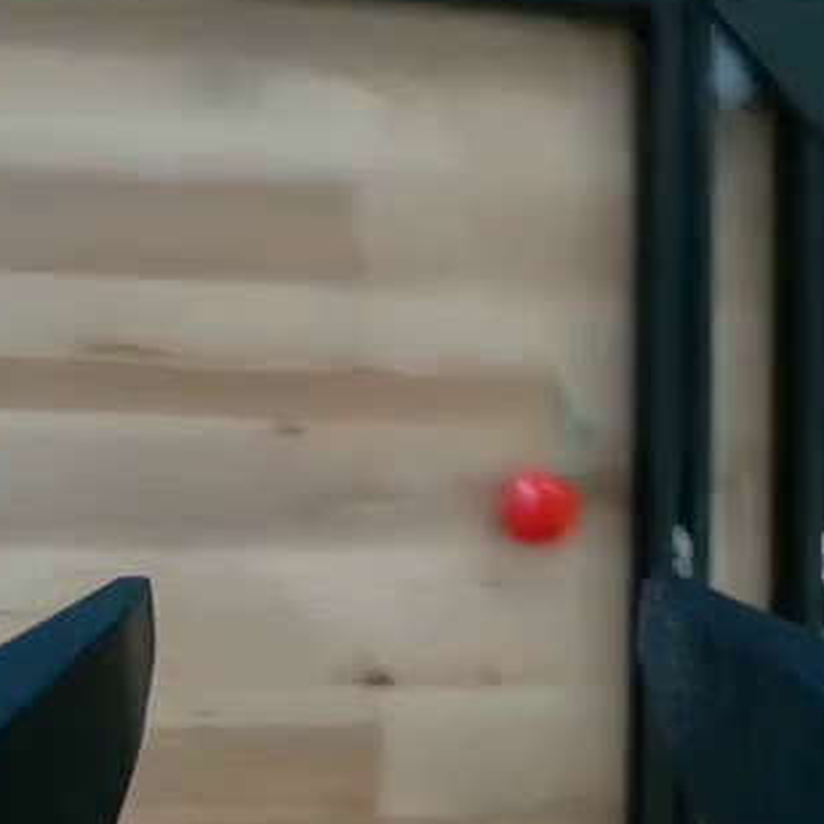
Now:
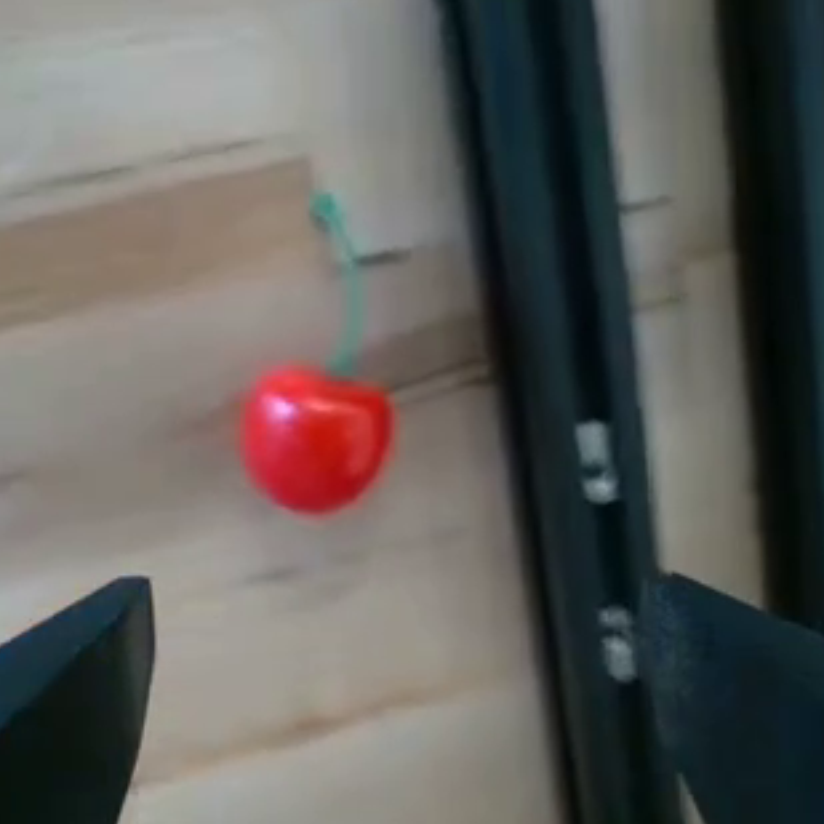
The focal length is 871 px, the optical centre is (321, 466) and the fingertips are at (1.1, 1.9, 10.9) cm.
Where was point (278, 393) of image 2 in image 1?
[527, 477]
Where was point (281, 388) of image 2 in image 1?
[527, 476]
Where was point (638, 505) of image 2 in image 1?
[700, 581]
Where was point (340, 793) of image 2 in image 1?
[497, 725]
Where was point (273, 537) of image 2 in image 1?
[497, 558]
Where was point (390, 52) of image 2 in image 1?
[610, 332]
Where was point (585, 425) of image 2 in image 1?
[677, 526]
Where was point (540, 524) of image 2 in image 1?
[641, 585]
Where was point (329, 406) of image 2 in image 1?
[549, 486]
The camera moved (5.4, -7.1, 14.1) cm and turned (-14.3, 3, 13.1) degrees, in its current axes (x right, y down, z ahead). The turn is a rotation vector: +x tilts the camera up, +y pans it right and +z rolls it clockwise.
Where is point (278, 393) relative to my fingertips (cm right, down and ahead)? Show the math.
In image 1: (527, 477)
Lens distortion: small
Without the rotation = (527, 477) rotated by (14.3, -3, -13.1) degrees = (458, 215)
Parallax in x = 458 − 278 = 180 px
Pixels from centre = 458 − 321 = 137 px
Depth = (focal length × move right − pixels from centre × move ahead) / parallax = (871 × 5.4 − 137 × 14.1) / 180 = (4703.4 − 1931.7) / 180 = 2771.7 / 180 = 15.4 cm
Right of the camera = (x − centre x) × depth / focal length = (278 − 321) × 15.4 / 871 = -0.8 cm
Down from the camera = (y − centre y) × depth / focal length = (393 − 466) × 15.4 / 871 = -1.3 cm
Offset = (right, down, depth) − fingertips = (-0.8, -1.3, 15.4) − (1.1, 1.9, 10.9) = (-1.9, -3.2, 4.5) cm
If I closed now, would that point be between the fingertips? no
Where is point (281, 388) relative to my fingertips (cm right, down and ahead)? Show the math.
In image 1: (527, 476)
Lens distortion: small
Without the rotation = (527, 476) rotated by (14.3, -3, -13.1) degrees = (457, 214)
Parallax in x = 457 − 281 = 176 px
Pixels from centre = 457 − 321 = 136 px
Depth = (focal length × move right − pixels from centre × move ahead) / parallax = (871 × 5.4 − 136 × 14.1) / 176 = (4703.4 − 1917.6) / 176 = 2785.8 / 176 = 15.8 cm
Right of the camera = (x − centre x) × depth / focal length = (281 − 321) × 15.8 / 871 = -0.7 cm
Down from the camera = (y − centre y) × depth / focal length = (388 − 466) × 15.8 / 871 = -1.4 cm
Offset = (right, down, depth) − fingertips = (-0.7, -1.4, 15.8) − (1.1, 1.9, 10.9) = (-1.8, -3.3, 4.9) cm
If I closed now, would that point be between the fingertips? no
